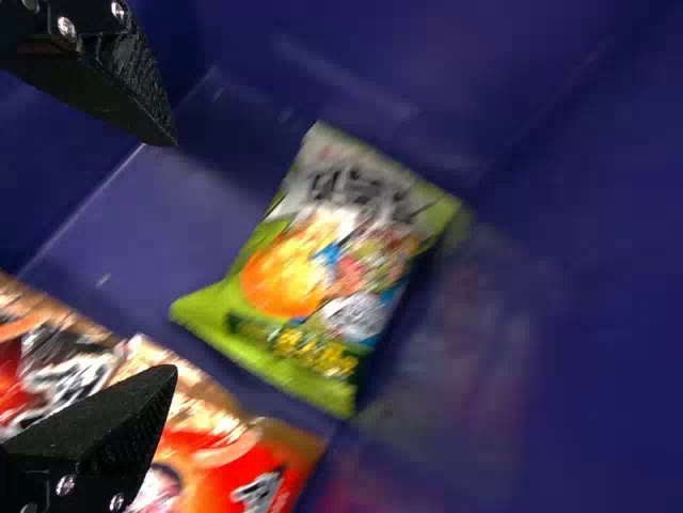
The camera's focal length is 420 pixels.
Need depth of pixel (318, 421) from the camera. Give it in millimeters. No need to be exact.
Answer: I'd estimate 350mm.
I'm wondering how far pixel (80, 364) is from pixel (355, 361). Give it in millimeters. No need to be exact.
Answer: It's about 196mm.
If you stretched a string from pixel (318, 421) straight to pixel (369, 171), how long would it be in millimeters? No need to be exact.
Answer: About 219mm.
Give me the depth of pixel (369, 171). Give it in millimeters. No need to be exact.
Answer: Roughly 374mm.
